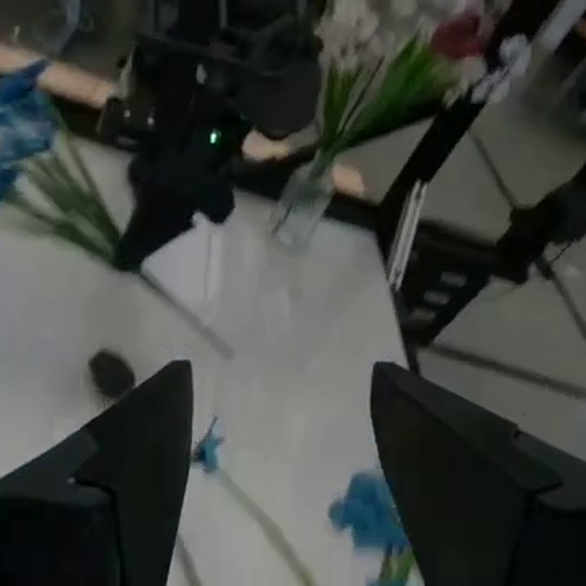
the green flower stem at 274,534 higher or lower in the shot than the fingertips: Lower.
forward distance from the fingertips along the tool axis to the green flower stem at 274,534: 25.0 centimeters.
